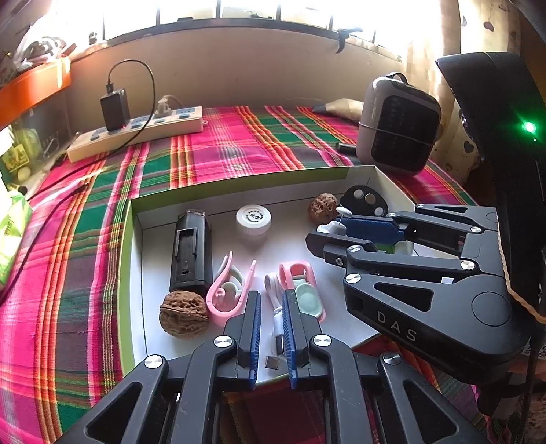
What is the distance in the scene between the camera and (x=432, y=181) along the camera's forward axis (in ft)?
1.018

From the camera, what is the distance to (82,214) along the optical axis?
181 millimetres

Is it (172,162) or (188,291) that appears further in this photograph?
(172,162)

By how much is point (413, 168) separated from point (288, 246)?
0.235 meters

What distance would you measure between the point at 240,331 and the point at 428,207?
0.480 feet

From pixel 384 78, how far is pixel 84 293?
384 mm

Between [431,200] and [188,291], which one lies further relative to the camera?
[431,200]

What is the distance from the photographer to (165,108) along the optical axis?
31.9 centimetres

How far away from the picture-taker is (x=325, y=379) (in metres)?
0.060

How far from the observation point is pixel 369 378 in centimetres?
5.8

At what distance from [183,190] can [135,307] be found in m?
0.094

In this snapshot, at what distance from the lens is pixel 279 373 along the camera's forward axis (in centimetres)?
10.8

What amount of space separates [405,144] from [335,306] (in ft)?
0.779

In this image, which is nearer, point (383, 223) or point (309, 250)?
point (383, 223)

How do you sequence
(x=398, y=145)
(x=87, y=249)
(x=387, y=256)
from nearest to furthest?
1. (x=387, y=256)
2. (x=87, y=249)
3. (x=398, y=145)

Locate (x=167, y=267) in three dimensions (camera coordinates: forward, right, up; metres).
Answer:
(0.150, -0.078, -0.032)

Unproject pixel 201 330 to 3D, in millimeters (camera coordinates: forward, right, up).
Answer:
(110, -40, -59)

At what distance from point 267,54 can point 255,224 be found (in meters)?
0.475

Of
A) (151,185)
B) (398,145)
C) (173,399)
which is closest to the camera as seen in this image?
(173,399)

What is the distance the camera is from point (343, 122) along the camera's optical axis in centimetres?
43.3

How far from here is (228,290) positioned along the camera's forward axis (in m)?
0.131

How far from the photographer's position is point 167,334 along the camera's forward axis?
0.115 meters

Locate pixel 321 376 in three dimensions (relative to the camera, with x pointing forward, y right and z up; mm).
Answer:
(60, 16, -50)
